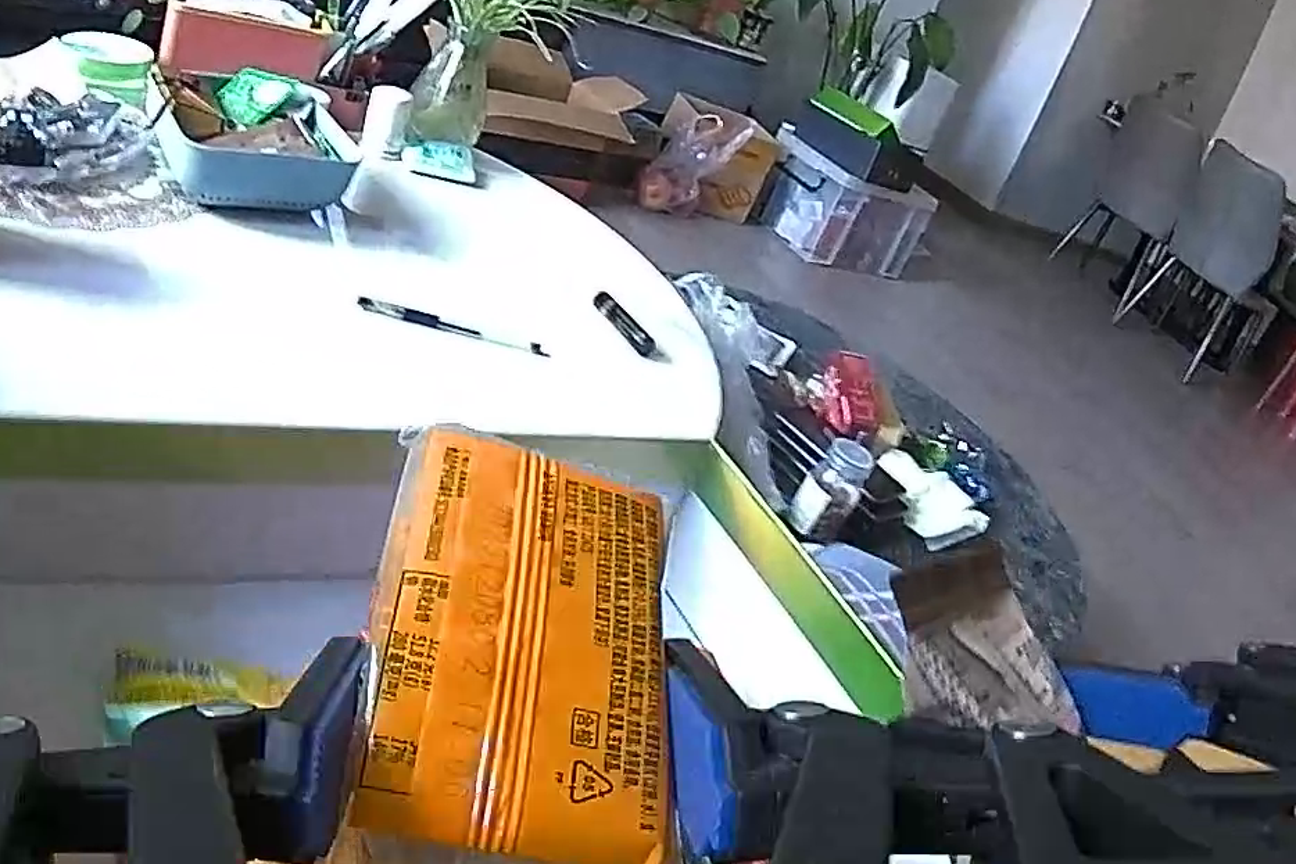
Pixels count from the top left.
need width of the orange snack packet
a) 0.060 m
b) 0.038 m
b
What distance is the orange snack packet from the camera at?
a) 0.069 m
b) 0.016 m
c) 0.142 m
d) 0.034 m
c
